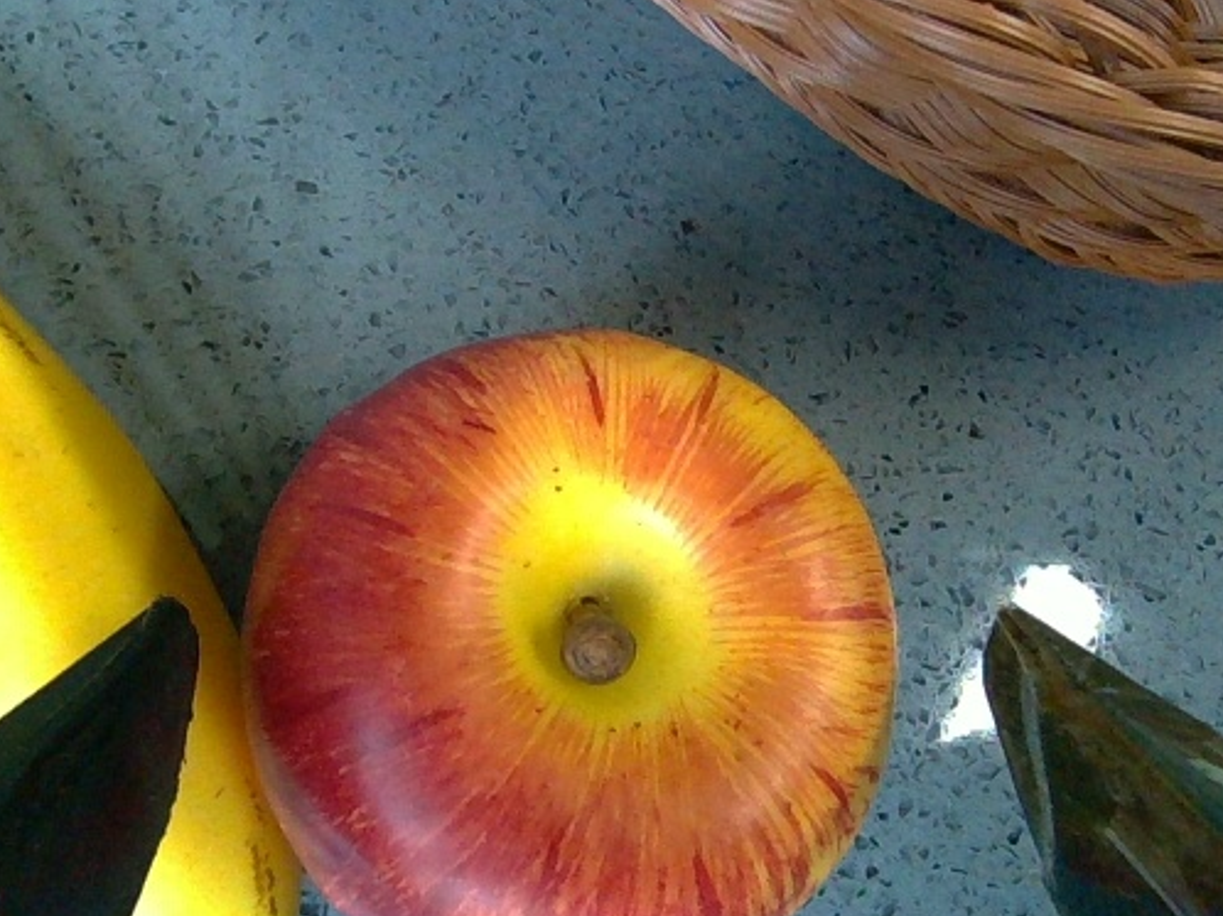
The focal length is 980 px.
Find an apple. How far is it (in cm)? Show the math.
Location: (570, 610)
Edge pixels: (246, 664), (895, 664)
Size in pixels = 895 − 246 = 649 px
Actual size ≈ 6.6 cm
Depth = focal length × actual size / size in pixels = 980 × 6.6 / 649 = 10.0 cm
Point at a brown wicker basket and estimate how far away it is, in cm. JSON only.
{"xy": [1000, 8], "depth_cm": 12.9}
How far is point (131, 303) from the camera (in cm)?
17.0
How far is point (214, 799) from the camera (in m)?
0.117
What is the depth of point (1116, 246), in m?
0.178
